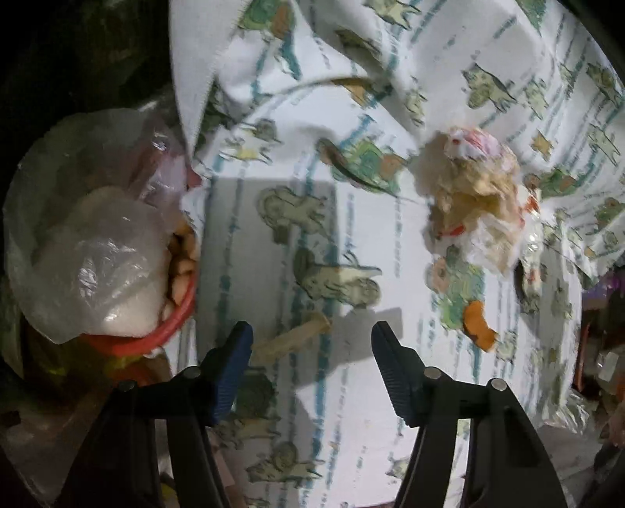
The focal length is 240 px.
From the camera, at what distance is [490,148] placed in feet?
0.32

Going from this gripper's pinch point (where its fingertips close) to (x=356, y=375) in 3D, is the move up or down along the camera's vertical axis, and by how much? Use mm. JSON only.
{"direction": "down", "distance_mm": 35}

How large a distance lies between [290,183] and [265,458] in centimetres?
17.6

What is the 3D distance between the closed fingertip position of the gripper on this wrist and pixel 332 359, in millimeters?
26

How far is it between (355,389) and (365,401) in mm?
12

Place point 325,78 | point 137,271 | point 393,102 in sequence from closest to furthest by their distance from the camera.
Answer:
point 325,78, point 393,102, point 137,271

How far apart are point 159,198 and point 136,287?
0.09m

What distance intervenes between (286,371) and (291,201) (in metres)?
0.10

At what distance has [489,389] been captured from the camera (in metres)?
0.06

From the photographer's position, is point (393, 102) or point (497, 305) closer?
point (393, 102)

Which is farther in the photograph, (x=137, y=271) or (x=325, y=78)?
(x=137, y=271)

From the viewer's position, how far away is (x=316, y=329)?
0.423ft

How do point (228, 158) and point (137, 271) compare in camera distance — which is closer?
point (228, 158)

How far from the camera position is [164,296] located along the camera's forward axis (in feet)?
0.70

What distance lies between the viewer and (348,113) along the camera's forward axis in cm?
12.6

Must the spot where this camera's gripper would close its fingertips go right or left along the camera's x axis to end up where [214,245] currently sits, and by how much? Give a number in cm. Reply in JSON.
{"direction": "left", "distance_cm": 5.1}

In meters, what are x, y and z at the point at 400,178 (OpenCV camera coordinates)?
(0.063, -0.060, 0.156)

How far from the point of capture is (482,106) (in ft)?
0.40

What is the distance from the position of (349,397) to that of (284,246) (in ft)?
0.33

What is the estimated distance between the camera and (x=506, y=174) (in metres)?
0.09

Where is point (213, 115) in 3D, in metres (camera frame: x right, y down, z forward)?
(-0.063, -0.094, 0.123)

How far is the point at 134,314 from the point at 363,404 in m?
0.21

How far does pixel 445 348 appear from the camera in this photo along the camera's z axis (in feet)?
0.49

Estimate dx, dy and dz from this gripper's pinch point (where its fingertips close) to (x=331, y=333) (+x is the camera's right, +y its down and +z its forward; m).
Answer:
(0.012, 0.006, 0.007)

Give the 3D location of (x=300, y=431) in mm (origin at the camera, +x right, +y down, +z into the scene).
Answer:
(-7, 104, 122)

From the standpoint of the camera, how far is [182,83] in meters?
0.10

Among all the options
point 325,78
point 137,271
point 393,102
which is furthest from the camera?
point 137,271
